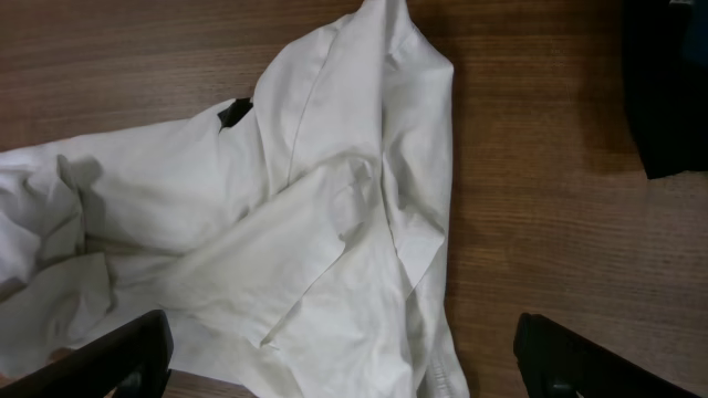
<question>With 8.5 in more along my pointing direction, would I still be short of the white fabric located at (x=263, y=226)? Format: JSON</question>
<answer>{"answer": false}</answer>
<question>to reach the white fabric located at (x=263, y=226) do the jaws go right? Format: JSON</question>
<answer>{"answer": false}</answer>
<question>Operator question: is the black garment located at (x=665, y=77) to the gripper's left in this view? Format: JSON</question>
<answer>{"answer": false}</answer>
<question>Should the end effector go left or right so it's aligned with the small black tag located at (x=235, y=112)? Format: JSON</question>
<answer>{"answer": "left"}</answer>
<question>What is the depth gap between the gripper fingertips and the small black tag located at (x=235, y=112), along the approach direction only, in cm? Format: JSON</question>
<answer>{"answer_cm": 17.7}</answer>
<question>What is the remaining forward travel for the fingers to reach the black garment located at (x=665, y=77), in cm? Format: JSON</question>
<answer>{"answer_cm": 12.2}</answer>
